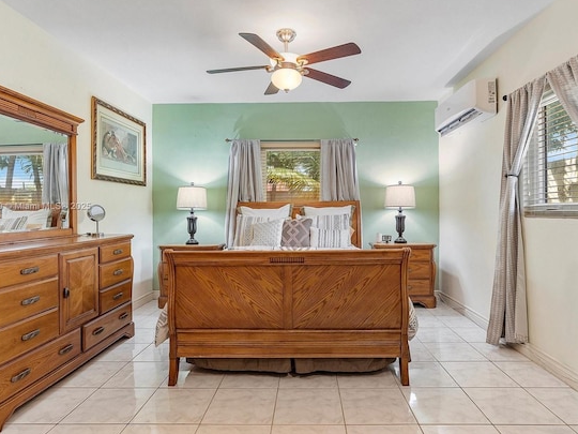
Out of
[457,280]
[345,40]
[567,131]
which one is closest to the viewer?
[567,131]

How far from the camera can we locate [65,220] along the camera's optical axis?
315cm

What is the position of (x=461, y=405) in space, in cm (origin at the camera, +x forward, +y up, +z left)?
(219, -114, -105)

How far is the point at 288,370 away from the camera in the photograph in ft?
8.46

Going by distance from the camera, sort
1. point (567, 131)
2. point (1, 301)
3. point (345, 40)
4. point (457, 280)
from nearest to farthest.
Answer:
1. point (1, 301)
2. point (567, 131)
3. point (345, 40)
4. point (457, 280)

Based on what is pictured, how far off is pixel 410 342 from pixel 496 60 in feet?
8.89

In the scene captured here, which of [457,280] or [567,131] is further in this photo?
[457,280]

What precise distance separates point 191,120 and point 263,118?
3.27ft

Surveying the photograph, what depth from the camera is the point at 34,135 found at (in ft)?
9.37

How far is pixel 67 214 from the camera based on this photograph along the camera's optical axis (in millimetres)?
3173

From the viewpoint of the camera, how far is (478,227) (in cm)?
369

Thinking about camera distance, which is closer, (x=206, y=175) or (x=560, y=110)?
(x=560, y=110)

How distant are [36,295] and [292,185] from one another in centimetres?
323

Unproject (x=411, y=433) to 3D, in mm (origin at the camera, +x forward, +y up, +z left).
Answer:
(1927, -1142, -650)

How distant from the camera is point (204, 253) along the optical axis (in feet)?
7.97

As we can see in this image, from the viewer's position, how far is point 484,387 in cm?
241

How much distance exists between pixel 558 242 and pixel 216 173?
12.6 feet

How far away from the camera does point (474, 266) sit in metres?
3.81

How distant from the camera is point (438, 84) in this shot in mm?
4131

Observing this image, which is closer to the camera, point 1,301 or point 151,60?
point 1,301

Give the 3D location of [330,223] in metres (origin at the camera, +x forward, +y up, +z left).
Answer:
(4.27, -0.07, -0.49)

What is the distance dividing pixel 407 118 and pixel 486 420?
373 cm

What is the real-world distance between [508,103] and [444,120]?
107cm
